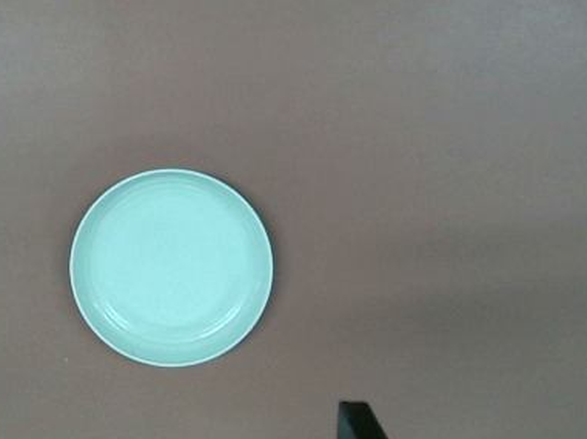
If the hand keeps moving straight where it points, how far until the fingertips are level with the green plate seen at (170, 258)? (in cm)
approximately 43.4 cm
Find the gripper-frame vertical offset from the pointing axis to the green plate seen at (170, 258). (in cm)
down by 5.1 cm
